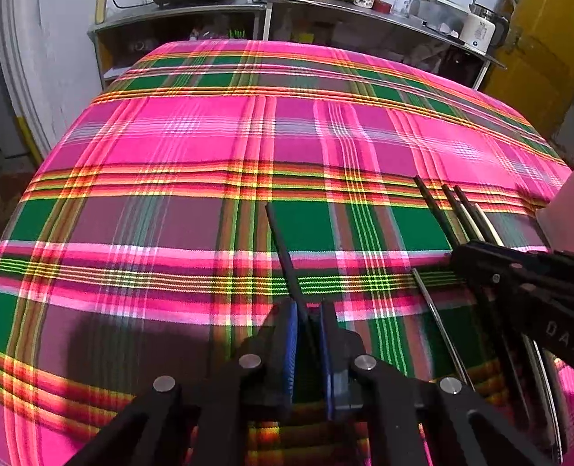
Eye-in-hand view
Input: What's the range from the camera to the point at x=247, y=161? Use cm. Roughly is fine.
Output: 18
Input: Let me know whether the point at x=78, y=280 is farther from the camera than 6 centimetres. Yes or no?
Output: yes
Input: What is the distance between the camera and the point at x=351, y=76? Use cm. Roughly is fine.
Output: 31
